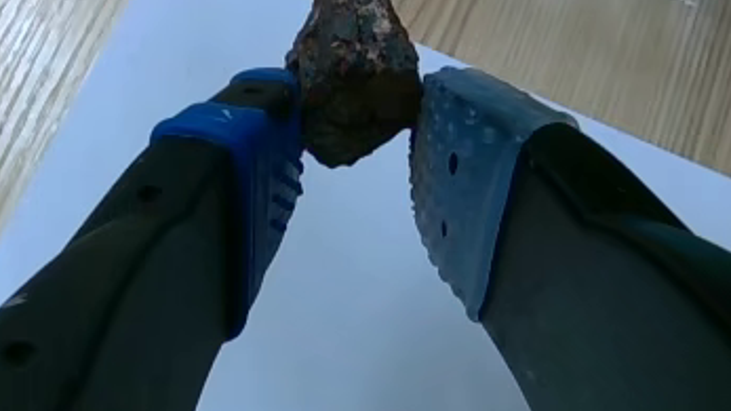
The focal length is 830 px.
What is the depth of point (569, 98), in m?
0.227
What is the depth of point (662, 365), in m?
0.085
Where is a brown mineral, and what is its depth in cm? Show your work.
Pixel: (352, 57)
Opposite edges: (295, 73), (414, 47)
Apparent size = sqrt((414 - 295)**2 + (73 - 47)**2) = 122 px
Real size ~ 2.2 cm
Depth = focal length * real size / apparent size = 830 * 2.2 / 122 = 15.0 cm
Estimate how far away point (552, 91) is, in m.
0.228
